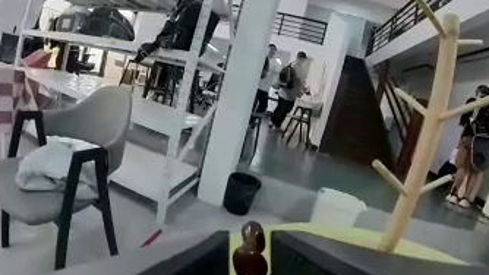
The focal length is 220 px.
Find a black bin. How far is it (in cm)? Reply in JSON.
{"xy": [242, 189], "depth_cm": 166.6}
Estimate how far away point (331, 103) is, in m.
3.627
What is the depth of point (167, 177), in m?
1.294
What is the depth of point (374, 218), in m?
1.999
